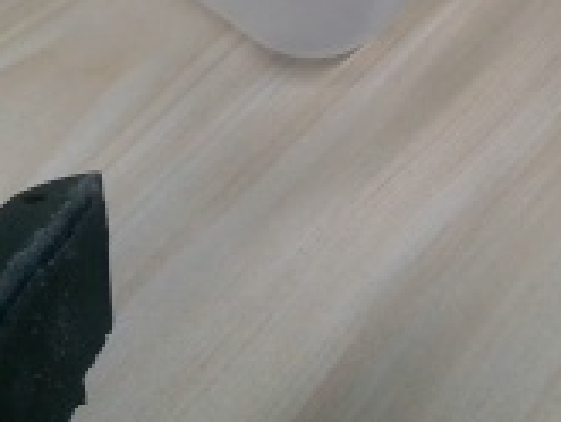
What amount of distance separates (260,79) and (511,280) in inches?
3.27

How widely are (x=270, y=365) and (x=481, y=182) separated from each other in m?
0.071

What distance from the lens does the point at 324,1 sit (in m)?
0.168

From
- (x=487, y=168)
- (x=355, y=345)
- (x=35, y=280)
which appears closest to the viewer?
(x=35, y=280)

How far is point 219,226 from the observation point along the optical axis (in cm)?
17.8

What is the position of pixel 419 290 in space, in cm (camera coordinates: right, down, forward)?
(3.3, 1.9, 17.3)

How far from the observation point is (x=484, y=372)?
0.539ft

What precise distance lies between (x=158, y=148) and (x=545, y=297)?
101mm

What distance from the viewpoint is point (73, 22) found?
204 mm

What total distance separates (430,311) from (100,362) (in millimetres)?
74

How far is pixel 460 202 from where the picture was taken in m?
0.184

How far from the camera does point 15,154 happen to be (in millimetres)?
184

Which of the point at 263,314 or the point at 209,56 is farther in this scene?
the point at 209,56

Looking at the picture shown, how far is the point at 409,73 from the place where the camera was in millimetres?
201

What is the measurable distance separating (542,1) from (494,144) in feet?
0.185

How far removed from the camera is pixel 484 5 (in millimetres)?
215

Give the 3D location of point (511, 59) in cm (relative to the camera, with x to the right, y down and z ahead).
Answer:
(6.6, -4.3, 20.6)

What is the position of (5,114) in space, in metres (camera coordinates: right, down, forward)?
(-0.070, -0.025, 0.190)

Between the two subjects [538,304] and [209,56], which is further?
[209,56]

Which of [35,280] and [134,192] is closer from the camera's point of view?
[35,280]

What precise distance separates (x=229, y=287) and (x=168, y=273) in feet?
0.047

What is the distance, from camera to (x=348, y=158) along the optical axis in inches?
7.41

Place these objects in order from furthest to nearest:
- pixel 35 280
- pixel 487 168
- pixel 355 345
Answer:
pixel 487 168 → pixel 355 345 → pixel 35 280
